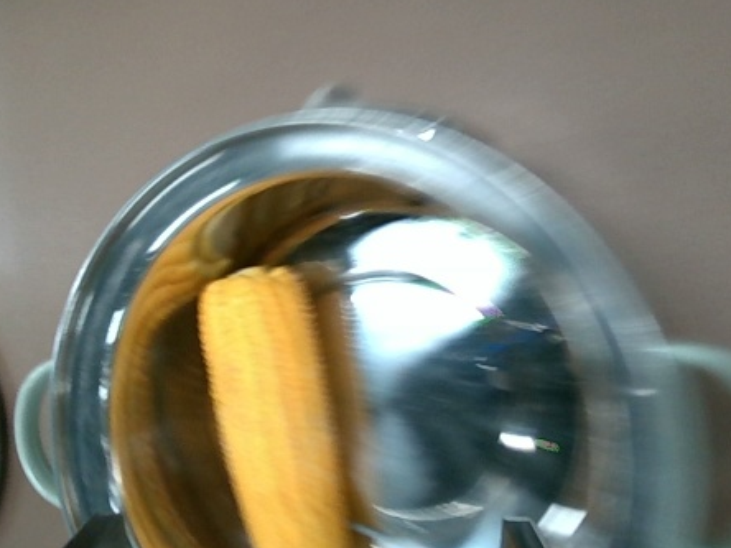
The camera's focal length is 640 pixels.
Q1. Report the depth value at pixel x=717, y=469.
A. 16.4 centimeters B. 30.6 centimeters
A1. B. 30.6 centimeters

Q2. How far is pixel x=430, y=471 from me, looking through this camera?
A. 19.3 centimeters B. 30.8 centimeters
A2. B. 30.8 centimeters

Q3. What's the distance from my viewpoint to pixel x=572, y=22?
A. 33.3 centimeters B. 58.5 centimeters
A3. A. 33.3 centimeters

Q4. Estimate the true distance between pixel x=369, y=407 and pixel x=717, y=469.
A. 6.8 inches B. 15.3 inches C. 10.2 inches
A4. A. 6.8 inches

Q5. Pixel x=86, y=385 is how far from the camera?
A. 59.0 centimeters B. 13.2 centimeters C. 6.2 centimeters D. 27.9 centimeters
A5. D. 27.9 centimeters

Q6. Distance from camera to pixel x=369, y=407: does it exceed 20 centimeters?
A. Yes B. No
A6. A. Yes

